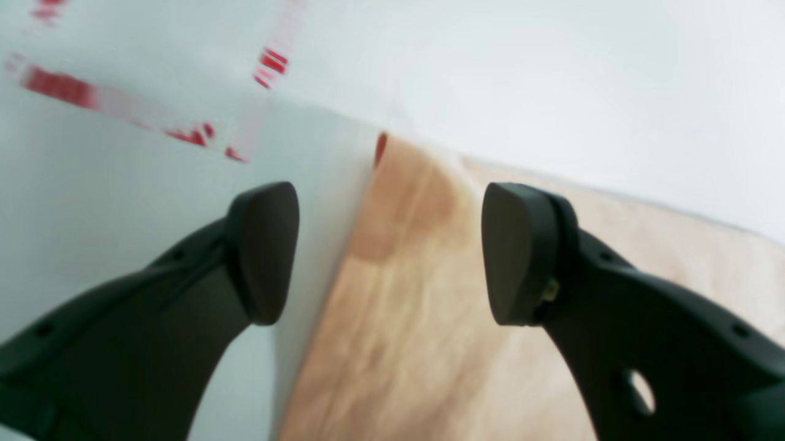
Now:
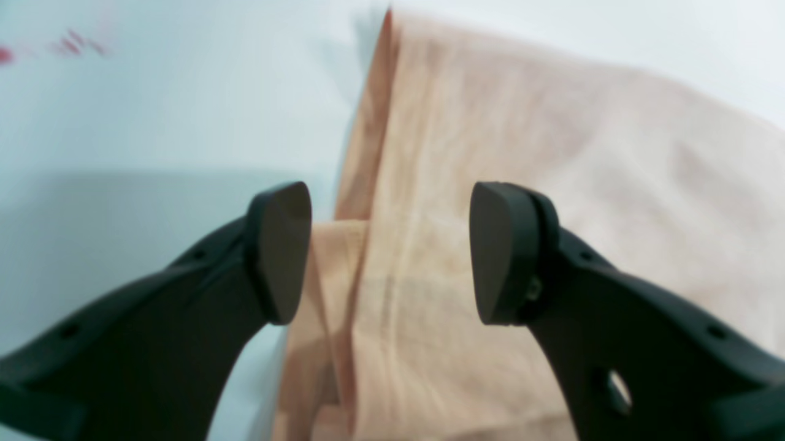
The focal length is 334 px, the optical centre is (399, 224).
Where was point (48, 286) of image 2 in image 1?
hidden
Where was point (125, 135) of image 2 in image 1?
hidden
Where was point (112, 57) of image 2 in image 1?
[237, 160]
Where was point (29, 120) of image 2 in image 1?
[101, 198]
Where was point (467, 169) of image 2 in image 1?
[545, 374]
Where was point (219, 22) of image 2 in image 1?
[364, 162]
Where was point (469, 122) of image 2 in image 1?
hidden
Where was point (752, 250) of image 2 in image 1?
out of view
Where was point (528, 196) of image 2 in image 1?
on the gripper
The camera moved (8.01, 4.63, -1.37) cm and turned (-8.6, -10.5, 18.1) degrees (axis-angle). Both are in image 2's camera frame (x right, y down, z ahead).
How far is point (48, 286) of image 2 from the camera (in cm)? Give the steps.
Same point in image 1: hidden, so can't triangulate
Estimated depth: about 13.9 cm
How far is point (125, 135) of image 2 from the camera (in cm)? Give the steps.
Same point in image 1: hidden, so can't triangulate
Estimated depth: about 14.3 cm
